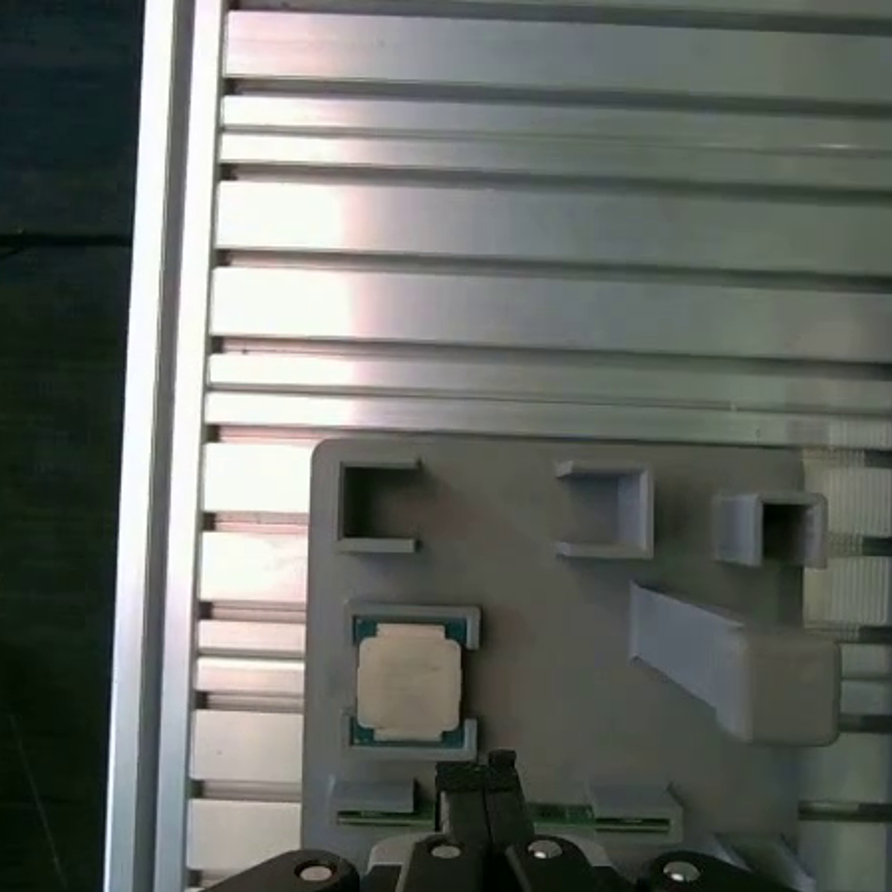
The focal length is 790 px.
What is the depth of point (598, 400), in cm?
35.6
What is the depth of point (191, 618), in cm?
35.4
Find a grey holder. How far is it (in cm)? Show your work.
Pixel: (767, 680)
Endpoints: (719, 719), (744, 623)
Size in the image = √((744 - 719)² + (719 - 623)²) = 99 px
Physical size ≈ 2.8 cm
Depth = focal length × physical size / size in the image = 790 × 2.8 / 99 = 22.3 cm
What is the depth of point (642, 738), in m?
0.344
